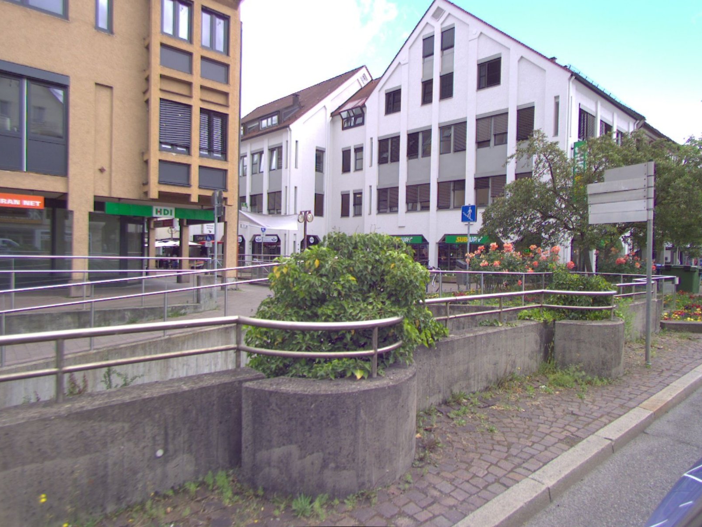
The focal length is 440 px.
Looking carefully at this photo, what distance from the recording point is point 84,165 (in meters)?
12.8

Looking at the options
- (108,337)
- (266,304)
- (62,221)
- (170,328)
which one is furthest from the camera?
(62,221)

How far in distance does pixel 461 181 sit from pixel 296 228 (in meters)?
10.6

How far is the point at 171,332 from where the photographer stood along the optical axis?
9.71 metres

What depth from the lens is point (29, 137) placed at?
12.1m

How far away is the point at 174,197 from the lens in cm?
1472

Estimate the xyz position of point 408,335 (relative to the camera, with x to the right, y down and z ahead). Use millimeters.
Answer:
(1590, 1895, 11992)

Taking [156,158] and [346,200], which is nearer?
[156,158]

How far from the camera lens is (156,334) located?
9517 mm

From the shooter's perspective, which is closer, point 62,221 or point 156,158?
point 156,158

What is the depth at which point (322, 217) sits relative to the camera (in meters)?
34.4

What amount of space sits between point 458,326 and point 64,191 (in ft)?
39.0

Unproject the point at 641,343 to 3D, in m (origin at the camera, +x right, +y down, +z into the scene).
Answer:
(4.82, 1.28, 7.27)

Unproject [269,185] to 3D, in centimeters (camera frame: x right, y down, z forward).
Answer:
(-639, -590, 3405)

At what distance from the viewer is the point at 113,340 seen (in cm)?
916

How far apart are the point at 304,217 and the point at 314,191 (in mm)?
7412

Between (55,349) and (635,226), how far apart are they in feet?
62.2

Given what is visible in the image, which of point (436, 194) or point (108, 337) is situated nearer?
point (108, 337)

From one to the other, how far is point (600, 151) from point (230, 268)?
1229 cm

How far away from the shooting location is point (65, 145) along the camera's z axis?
41.5 ft

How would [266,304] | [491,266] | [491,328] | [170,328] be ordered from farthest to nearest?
1. [491,266]
2. [491,328]
3. [170,328]
4. [266,304]

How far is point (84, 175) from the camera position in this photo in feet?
42.2

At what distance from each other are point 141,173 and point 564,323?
13093 mm
